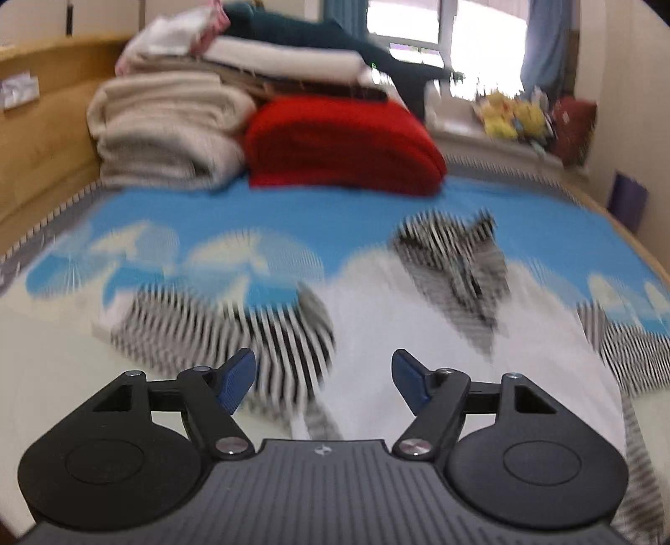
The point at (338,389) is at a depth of 361 mm.
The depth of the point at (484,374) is 383 mm.
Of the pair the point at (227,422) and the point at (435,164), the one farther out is the point at (435,164).
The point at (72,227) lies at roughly 669 mm from the camera.
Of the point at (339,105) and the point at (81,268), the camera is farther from the point at (339,105).
